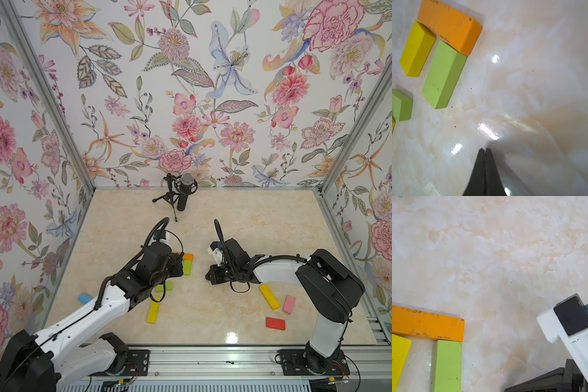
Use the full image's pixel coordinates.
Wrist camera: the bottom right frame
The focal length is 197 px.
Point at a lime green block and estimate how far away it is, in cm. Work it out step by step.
Pixel: (447, 370)
Edge pixels: (432, 369), (461, 370)
Size in pixels = √((461 - 432)² + (370 - 369)²) = 29 px
Actual size ≈ 3.3 cm
Distance = focal length × actual size / size in pixels = 197 × 3.3 / 29 = 22.4 cm
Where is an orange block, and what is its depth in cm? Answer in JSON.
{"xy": [425, 323], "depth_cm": 22.7}
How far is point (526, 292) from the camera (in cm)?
33.2
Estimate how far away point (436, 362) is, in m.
0.218
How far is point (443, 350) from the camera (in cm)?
22.5
